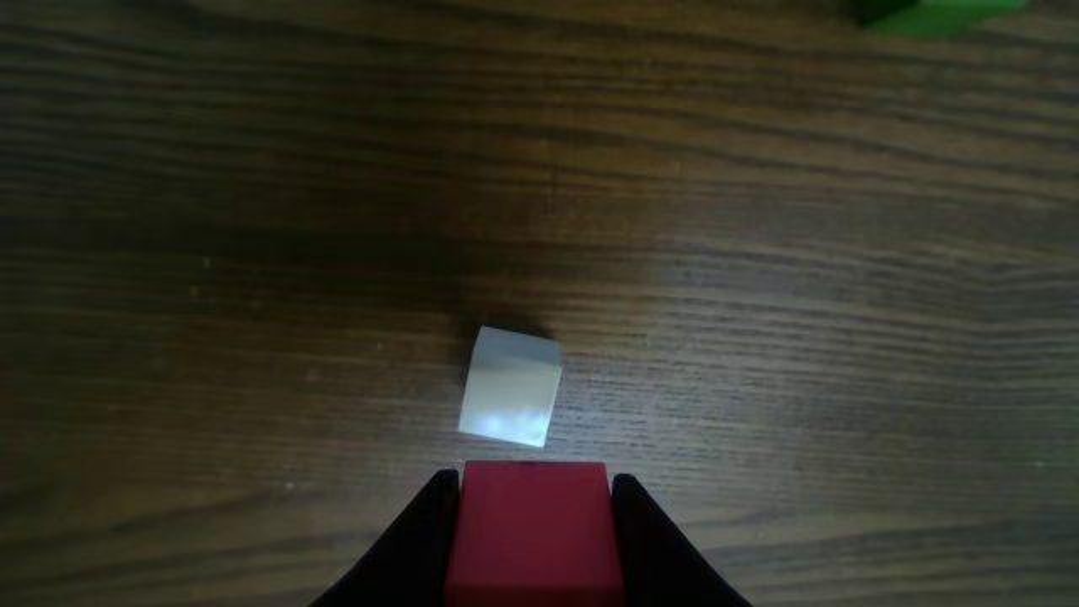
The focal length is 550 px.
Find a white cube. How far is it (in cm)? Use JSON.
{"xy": [511, 386], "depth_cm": 16.1}
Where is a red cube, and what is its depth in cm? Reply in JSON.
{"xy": [535, 540], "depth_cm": 8.0}
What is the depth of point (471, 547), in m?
0.079
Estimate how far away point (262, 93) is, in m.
0.163
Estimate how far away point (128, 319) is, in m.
0.176
